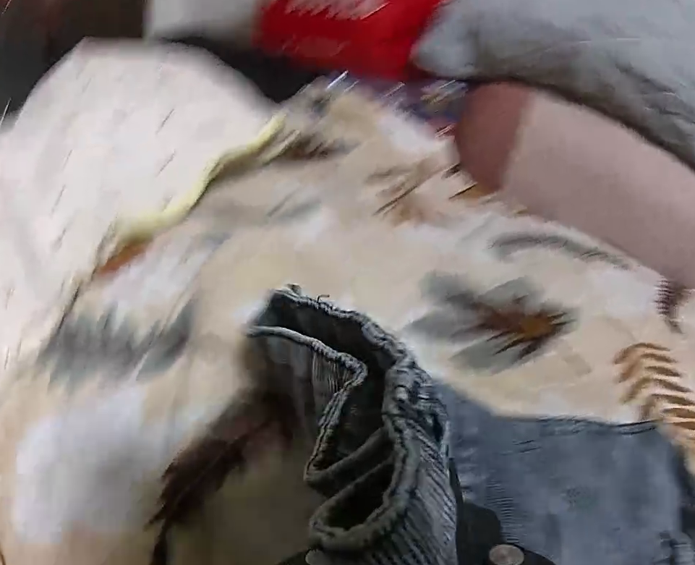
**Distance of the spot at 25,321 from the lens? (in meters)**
0.248

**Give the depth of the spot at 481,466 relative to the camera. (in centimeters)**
20.4

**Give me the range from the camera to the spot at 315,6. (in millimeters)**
543

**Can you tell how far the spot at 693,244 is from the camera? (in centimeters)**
50.5

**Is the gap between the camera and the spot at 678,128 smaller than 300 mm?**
No.

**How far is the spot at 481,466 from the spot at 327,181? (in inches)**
14.4

